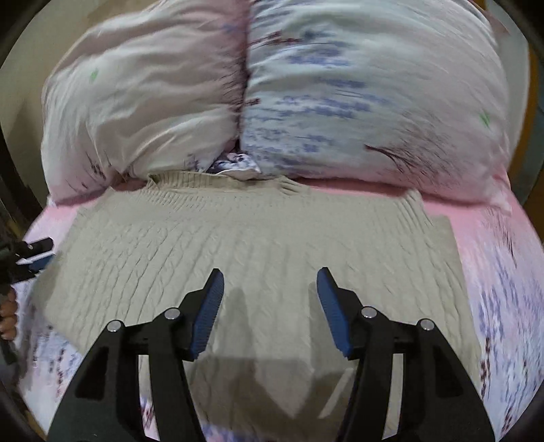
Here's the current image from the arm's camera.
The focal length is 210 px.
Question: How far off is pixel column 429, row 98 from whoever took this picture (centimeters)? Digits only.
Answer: 13.6

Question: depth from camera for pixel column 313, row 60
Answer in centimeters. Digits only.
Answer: 16.0

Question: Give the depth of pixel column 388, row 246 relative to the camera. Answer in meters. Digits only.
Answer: 0.155

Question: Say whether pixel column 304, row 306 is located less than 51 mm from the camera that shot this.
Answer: no

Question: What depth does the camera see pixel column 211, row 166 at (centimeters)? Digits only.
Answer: 26.1

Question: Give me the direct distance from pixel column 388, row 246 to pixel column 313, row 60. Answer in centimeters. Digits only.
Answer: 19.0

